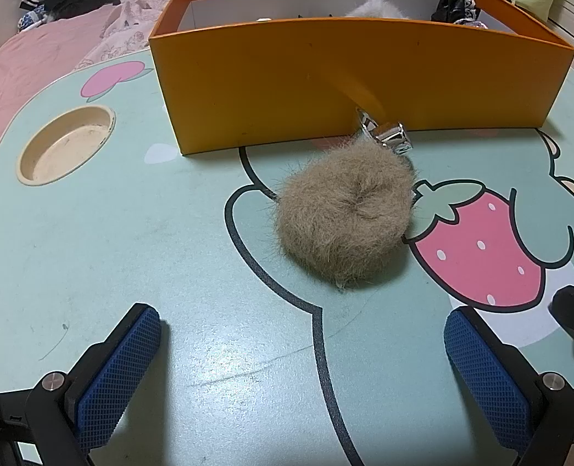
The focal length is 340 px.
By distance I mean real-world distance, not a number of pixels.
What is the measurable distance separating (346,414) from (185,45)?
0.153 meters

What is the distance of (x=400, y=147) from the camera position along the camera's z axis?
0.486 ft

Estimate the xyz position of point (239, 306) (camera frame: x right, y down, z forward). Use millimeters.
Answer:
(-18, 27, 124)

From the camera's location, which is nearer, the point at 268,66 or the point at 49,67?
the point at 268,66

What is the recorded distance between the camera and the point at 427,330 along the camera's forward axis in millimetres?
115

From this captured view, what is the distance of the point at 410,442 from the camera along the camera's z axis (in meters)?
0.092

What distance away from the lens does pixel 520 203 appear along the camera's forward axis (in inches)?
5.82

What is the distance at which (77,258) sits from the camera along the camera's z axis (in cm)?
13.6

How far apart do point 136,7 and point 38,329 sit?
0.830 meters

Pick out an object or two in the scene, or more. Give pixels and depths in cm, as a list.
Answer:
- orange box (358, 86): 15.2 cm
- mint-green lap table (194, 284): 12.9 cm
- printed strawberry (479, 244): 13.5 cm

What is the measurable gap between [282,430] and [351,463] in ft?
0.084

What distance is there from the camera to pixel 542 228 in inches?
5.42

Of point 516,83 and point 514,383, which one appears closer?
point 514,383

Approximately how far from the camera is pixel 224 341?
0.116 meters

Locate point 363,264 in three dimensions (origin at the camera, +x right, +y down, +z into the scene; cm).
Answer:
(2.7, 1.1, 11.8)

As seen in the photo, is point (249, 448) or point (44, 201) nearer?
point (249, 448)

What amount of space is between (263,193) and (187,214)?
3.7cm

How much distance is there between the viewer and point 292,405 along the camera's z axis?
0.336 ft
